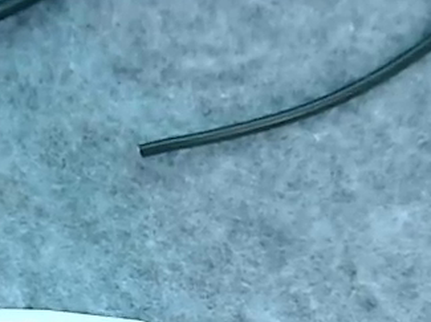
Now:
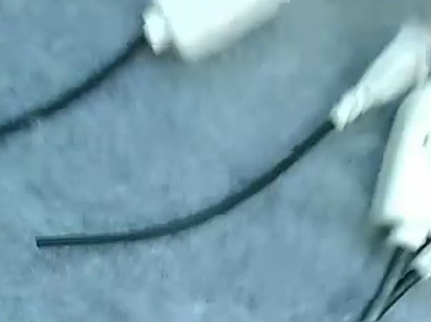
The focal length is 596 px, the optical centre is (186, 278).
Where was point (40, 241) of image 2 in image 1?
[144, 149]
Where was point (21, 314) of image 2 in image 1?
[136, 256]
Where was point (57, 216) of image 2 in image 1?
[163, 104]
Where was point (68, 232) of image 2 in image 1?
[181, 129]
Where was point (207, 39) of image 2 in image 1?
out of view
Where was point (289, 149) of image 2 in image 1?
out of view
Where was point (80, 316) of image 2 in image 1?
[217, 247]
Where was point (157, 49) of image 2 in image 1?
out of view
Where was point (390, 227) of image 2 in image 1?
out of view
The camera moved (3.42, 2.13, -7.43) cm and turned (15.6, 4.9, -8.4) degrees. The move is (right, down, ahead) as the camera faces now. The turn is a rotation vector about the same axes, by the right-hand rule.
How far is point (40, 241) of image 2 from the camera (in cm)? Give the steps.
Same point in image 1: (144, 149)
Lens distortion: small
Corrected for the turn = (144, 149) rotated by (-15.6, -4.9, 8.4) degrees = (101, 304)
Shift in y = 304 - 241 = 63 px
Pixels from centre = 304 - 278 = 26 px
Depth = (focal length × move down - pixels from centre × move ahead) / shift = (596 × 2.13 - 26 × (-7.43)) / 63 = (1269.48 - (-193.18)) / 63 = 1462.66 / 63 = 23.2 cm
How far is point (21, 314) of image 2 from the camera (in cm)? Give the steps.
Same point in image 1: (136, 256)
Lens distortion: small
Corrected for the turn = (136, 256) rotated by (-15.6, -4.9, 8.4) degrees = (74, 410)
Shift in y = 410 - 314 = 96 px
Pixels from centre = 410 - 278 = 132 px
Depth = (focal length × move down - pixels from centre × move ahead) / shift = (596 × 2.13 - 132 × (-7.43)) / 96 = (1269.48 - (-980.76)) / 96 = 2250.24 / 96 = 23.4 cm
